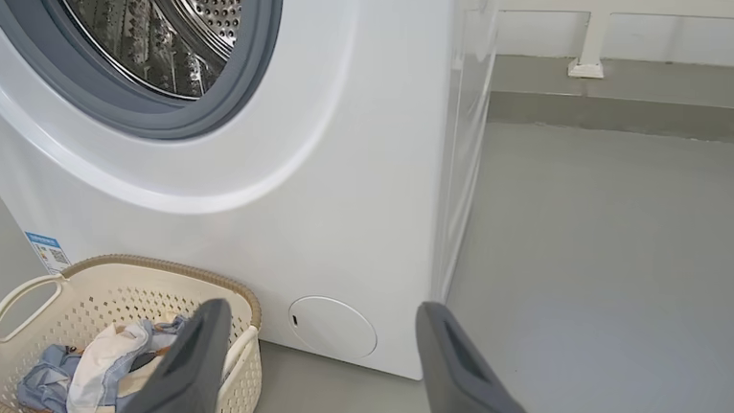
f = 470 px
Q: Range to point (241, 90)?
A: Close to 38.1 cm.
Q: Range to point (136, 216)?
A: Close to 49.4 cm.
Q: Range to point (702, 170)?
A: Close to 90.1 cm.
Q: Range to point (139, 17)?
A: Close to 51.4 cm.
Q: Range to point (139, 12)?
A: Close to 51.7 cm.
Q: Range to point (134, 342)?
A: Close to 45.7 cm.
